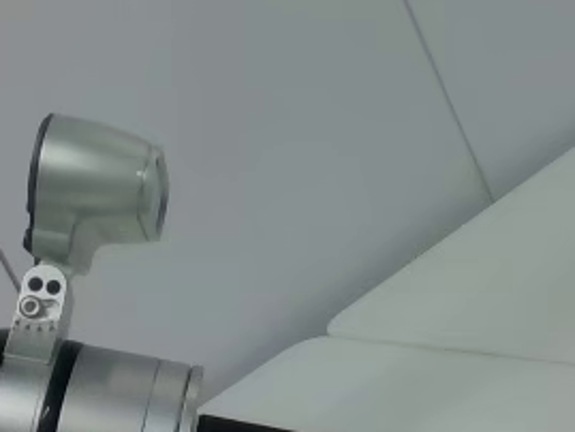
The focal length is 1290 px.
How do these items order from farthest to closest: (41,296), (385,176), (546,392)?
(385,176), (546,392), (41,296)

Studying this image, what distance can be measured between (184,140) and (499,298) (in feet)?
0.86

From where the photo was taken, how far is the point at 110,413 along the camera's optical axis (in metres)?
0.43

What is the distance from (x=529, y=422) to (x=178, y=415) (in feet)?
0.99

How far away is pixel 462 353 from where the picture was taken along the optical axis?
812 mm

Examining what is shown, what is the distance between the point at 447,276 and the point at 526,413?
0.889 ft

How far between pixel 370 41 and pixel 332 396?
0.32 meters

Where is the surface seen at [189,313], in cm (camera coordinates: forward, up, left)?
(96.5, -7.2, 7.3)

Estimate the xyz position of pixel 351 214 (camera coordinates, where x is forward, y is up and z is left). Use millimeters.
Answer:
(1026, 1, -51)

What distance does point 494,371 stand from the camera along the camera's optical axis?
2.523ft

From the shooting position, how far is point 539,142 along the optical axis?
1.11m

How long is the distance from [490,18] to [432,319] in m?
0.31

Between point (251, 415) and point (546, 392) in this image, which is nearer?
point (546, 392)

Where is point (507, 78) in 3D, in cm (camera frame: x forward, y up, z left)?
(109.1, 11.7, -18.7)

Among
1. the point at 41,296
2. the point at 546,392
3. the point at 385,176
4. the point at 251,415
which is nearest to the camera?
the point at 41,296

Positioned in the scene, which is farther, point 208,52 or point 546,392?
point 208,52

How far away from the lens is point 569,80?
1122mm

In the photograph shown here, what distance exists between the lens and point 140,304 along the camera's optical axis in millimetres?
947

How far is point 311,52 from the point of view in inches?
39.52

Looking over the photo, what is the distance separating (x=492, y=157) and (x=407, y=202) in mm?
93

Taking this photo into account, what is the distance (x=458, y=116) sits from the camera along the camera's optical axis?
1.07 metres

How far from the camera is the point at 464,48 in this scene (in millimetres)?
1069
